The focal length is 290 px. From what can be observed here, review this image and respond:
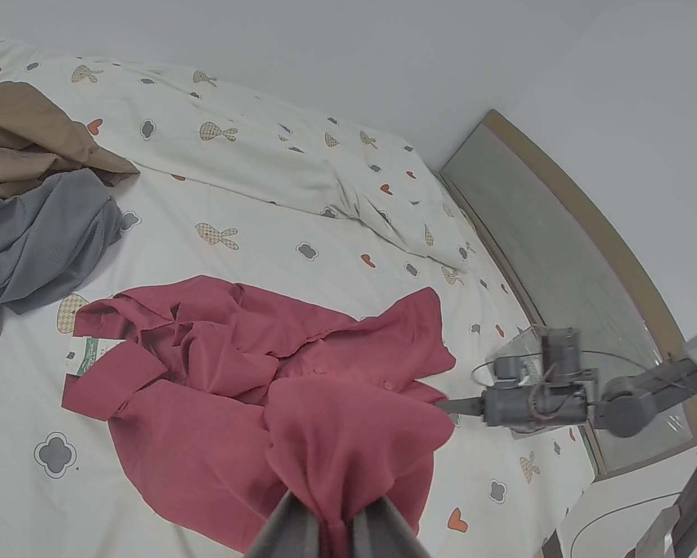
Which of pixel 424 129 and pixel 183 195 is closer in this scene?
pixel 183 195

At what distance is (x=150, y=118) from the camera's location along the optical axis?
52.8 cm

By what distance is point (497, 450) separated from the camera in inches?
19.10

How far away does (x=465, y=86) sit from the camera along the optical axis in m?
1.096

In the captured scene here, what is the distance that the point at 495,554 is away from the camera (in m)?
0.329

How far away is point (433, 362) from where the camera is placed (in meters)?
0.504

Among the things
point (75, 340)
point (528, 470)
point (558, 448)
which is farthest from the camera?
point (558, 448)

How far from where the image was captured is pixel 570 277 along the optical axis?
0.871 meters

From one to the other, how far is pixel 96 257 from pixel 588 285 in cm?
124.6

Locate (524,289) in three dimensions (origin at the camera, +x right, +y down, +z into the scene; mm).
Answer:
(673, 24, 1014)

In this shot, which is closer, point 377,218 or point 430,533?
point 430,533

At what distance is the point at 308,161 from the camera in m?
0.637

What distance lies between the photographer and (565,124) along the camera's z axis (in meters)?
1.025

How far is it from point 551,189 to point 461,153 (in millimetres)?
518

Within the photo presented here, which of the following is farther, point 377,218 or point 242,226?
point 377,218

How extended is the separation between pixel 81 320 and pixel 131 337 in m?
0.073

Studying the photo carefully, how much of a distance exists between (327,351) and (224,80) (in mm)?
944

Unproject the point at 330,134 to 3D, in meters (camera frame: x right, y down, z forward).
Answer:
(-0.052, -0.450, 0.867)

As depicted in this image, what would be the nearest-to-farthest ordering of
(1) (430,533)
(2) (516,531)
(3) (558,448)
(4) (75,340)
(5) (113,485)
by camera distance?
(5) (113,485) → (4) (75,340) → (1) (430,533) → (2) (516,531) → (3) (558,448)

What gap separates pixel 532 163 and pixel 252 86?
1.087m

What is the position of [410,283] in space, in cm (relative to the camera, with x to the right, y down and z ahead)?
(14.5, 0.9, 67.9)

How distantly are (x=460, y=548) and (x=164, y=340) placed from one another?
0.531m

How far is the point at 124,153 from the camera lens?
495 millimetres
